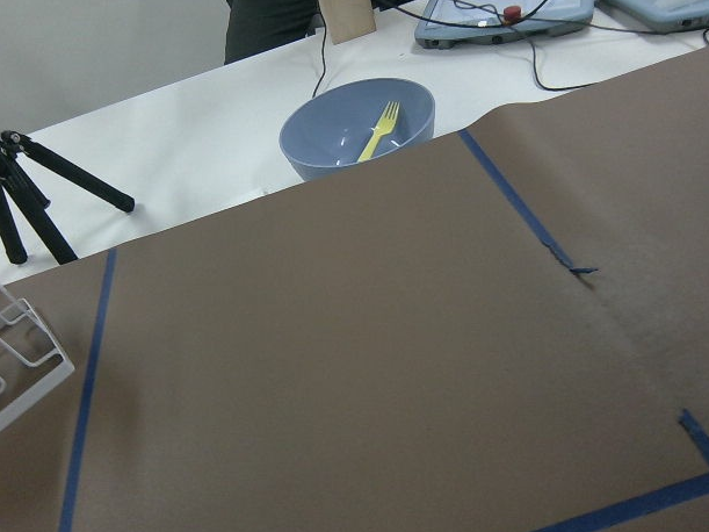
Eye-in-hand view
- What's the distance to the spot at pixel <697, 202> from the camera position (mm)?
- 426mm
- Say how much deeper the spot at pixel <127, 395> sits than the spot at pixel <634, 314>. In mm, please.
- 61mm
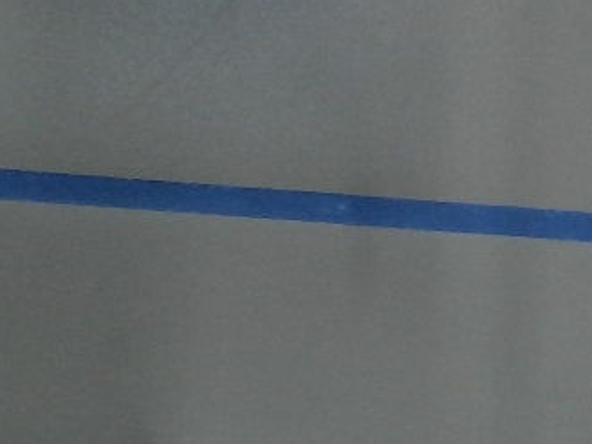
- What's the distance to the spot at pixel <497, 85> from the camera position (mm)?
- 294mm
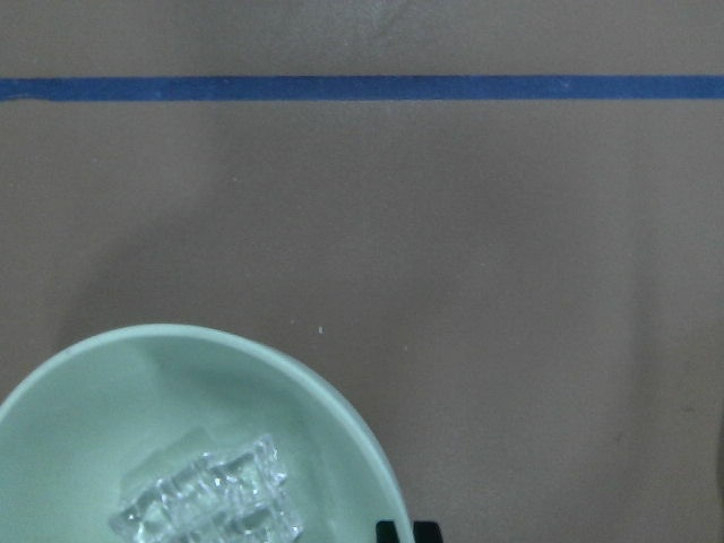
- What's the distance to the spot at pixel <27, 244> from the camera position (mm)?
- 218mm
